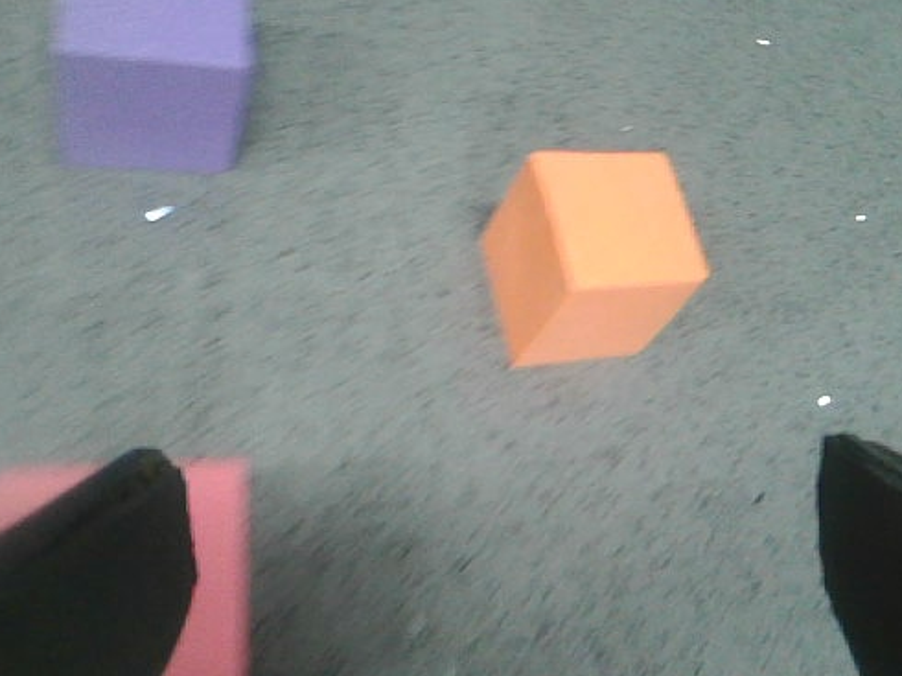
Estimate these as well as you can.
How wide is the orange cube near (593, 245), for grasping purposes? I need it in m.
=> approximately 0.088 metres
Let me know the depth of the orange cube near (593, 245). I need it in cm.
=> approximately 32.3 centimetres
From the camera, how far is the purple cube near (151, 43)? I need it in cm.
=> approximately 30.3 centimetres
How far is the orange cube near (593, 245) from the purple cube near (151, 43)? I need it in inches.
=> approximately 6.5 inches
